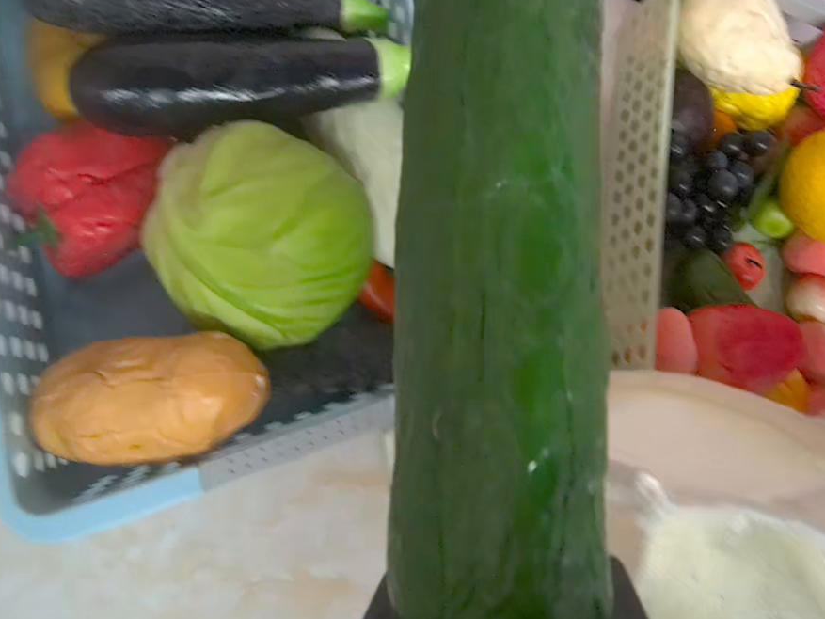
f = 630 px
**Question:** Does reaching the long green toy cucumber with the camera take a longer move than reaching the pale green toy cabbage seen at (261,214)?
**Answer:** no

**Question:** Suppose a depth sensor read the long green toy cucumber as exactly as far away as the pale green toy cabbage, and the reading for the pale green toy cabbage was accurate. Was the reading for the long green toy cucumber too high or too low?
**Answer:** too high

**Question:** Which image direction, left or right, takes a centred tool away from the pale green toy cabbage?
**Answer:** right

**Question:** Looking at this photo, which side of the long green toy cucumber holds the pale green toy cabbage, right or left?
**Answer:** left

